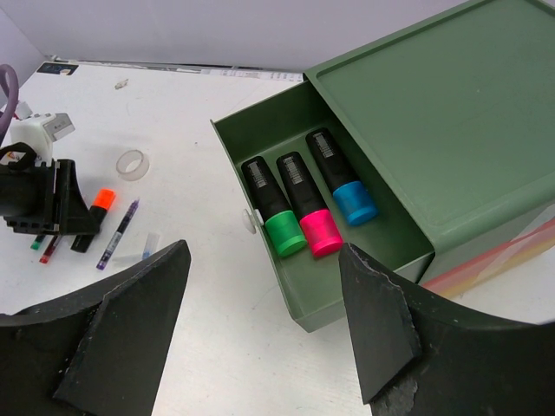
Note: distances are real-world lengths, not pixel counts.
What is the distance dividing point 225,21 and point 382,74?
1.464 feet

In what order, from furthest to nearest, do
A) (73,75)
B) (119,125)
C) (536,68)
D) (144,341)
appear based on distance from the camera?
(73,75), (119,125), (536,68), (144,341)

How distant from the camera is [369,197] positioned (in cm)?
28.0

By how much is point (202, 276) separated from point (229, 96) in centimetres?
34.1

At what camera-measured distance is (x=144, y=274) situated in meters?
0.103

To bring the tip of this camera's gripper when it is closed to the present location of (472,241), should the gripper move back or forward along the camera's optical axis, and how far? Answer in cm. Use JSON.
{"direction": "forward", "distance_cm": 5.3}

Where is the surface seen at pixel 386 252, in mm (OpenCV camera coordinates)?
(84, 31, 264)

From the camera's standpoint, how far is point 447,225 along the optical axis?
0.198 meters

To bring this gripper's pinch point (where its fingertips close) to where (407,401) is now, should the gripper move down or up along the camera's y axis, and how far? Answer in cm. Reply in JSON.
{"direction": "down", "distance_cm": 2.7}

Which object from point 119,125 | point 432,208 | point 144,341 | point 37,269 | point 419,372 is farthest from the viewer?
point 119,125

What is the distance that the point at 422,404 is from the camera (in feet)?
0.236

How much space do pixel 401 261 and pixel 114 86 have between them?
68.7 cm

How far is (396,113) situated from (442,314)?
0.202 metres

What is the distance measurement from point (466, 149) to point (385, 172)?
5.5 cm

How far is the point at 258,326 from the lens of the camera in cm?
40.5

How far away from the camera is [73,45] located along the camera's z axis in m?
0.769

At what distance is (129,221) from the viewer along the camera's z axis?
0.517m

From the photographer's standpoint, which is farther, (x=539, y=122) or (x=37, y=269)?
(x=37, y=269)

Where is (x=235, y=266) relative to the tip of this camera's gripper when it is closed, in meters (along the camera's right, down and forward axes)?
(-0.050, 0.054, 0.300)

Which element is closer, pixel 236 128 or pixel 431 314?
pixel 431 314

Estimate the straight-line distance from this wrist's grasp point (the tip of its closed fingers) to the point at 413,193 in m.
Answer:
0.114

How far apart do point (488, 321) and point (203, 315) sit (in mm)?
396

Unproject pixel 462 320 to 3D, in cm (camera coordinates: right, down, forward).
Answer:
(3.8, 2.2, 6.9)

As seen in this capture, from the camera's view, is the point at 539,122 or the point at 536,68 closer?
the point at 539,122

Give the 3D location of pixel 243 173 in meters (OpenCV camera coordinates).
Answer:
(-0.034, -0.038, 0.331)

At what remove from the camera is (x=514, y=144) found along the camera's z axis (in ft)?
0.708

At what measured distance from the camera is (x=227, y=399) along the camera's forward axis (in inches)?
14.64
